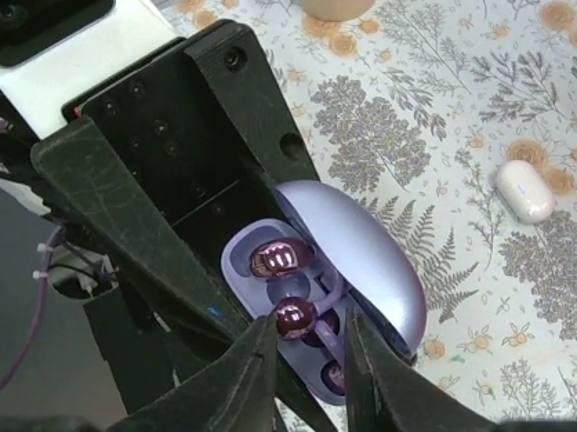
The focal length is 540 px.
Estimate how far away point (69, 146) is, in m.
0.159
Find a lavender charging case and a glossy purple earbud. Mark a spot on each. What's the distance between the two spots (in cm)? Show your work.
Lavender charging case: at (325, 216), depth: about 14.9 cm
Glossy purple earbud: at (276, 257), depth: about 16.0 cm
Offset across the image: about 1.8 cm
Depth offset = 16.0 - 14.9 = 1.1 cm
Straight-line distance = sqrt(offset across the image^2 + depth offset^2) = sqrt(1.8^2 + 1.1^2) = 2.1 cm
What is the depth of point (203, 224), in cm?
20.4
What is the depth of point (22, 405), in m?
0.530
